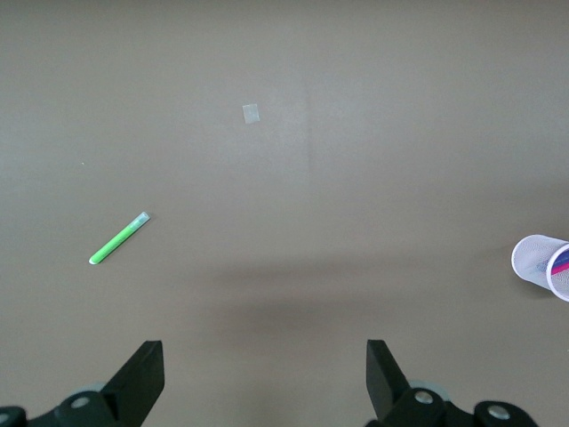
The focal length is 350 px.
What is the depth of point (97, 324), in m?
0.619
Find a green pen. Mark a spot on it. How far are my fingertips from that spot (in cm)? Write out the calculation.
Where the fingertips would meet: at (265, 347), depth ~ 16.4 cm
Green pen: at (127, 231), depth ~ 59.1 cm
Ahead = object depth - fingertip depth = 59.1 - 16.4 = 42.7 cm
Right of the fingertips ~ -26.5 cm
Down from the fingertips ~ -3.8 cm
Distance = sqrt(ahead**2 + right**2 + down**2) = sqrt(42.7**2 + (-26.5)**2 + (-3.8)**2) = 50.4 cm
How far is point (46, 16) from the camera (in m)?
0.567
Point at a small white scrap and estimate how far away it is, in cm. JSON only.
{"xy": [250, 110], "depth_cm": 57.3}
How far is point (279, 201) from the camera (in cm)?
58.6
